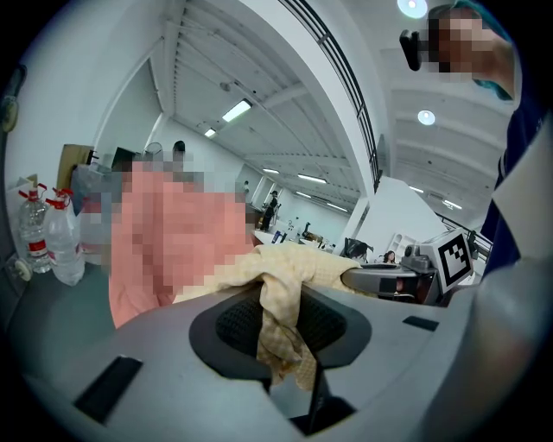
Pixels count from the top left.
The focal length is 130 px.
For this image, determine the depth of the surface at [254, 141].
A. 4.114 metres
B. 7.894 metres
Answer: A
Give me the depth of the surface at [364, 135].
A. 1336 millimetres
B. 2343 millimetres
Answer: B
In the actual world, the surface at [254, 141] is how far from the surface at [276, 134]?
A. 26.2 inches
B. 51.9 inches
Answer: B
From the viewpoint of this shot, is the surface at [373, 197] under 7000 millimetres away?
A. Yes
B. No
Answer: A
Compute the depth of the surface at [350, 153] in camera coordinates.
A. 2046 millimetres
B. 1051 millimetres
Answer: A
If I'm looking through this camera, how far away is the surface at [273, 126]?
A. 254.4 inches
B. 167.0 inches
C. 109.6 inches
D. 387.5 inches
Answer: C
